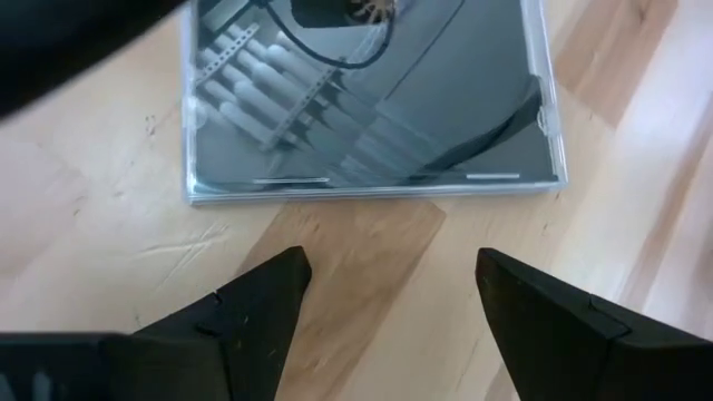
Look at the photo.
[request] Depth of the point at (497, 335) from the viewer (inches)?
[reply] About 3.7 in.
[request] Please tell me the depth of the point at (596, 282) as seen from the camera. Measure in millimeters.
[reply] I'd estimate 127 mm.
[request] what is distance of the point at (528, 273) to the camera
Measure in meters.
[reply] That's 0.085 m.
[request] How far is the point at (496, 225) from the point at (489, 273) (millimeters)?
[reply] It's about 28 mm.
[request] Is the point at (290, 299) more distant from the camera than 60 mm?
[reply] Yep.
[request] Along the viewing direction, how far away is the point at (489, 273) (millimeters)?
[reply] The point at (489, 273) sits about 97 mm away.
